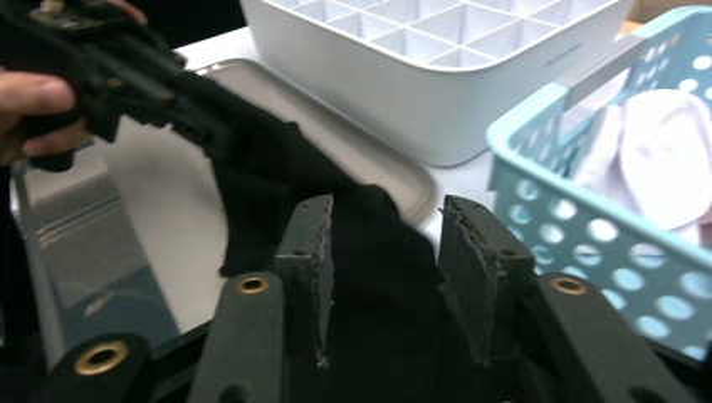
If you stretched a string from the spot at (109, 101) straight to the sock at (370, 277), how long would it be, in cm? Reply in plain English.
A straight line from the spot at (109, 101) to the sock at (370, 277) would be 15.8 cm long.
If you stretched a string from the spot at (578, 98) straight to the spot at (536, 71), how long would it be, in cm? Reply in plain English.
A straight line from the spot at (578, 98) to the spot at (536, 71) would be 6.8 cm long.
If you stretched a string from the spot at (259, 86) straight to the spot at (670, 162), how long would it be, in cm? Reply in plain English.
A straight line from the spot at (259, 86) to the spot at (670, 162) would be 33.1 cm long.
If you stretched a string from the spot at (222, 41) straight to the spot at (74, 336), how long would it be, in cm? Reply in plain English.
A straight line from the spot at (222, 41) to the spot at (74, 336) would be 39.2 cm long.
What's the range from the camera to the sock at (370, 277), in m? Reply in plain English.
The camera is separated from the sock at (370, 277) by 0.197 m.
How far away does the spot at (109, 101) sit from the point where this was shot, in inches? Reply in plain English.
The camera sees the spot at (109, 101) at a depth of 7.0 in.
